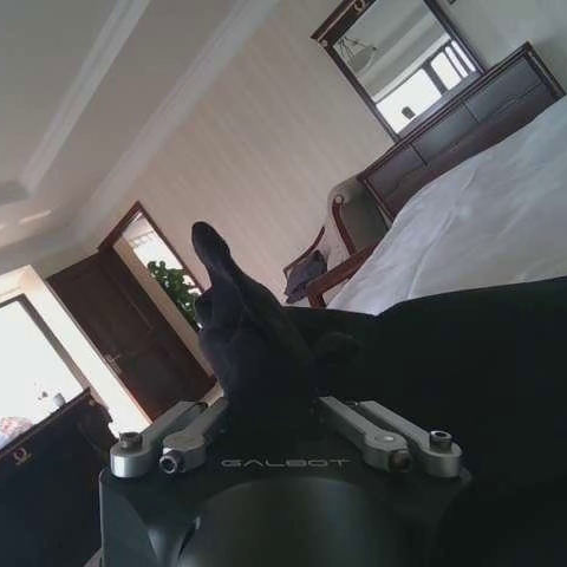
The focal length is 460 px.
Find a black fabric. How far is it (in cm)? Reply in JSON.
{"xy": [313, 266], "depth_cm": 345.8}
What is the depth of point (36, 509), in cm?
261.8
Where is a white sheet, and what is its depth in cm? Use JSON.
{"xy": [536, 209], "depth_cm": 46.1}
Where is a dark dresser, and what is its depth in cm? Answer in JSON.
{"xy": [24, 508], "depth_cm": 258.2}
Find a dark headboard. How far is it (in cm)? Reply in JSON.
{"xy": [517, 89], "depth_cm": 250.2}
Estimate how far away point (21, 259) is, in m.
4.576
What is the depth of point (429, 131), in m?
2.785
